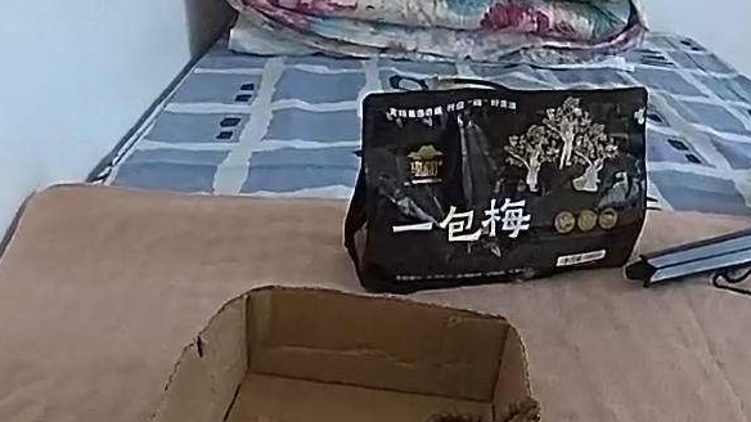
Q1. Taking the black snack bag located at (480,180) as the fixed target, in which direction, right or left, must the cardboard box located at (293,384) travel within the frame?
A1. right

Q2. Where is the black snack bag located at (480,180) vertically in the frame compared to the cardboard box located at (293,384), up or down?
A2. up

Q3. Is the black snack bag located at (480,180) less broad than 11 in? Answer yes or no.
A3. yes

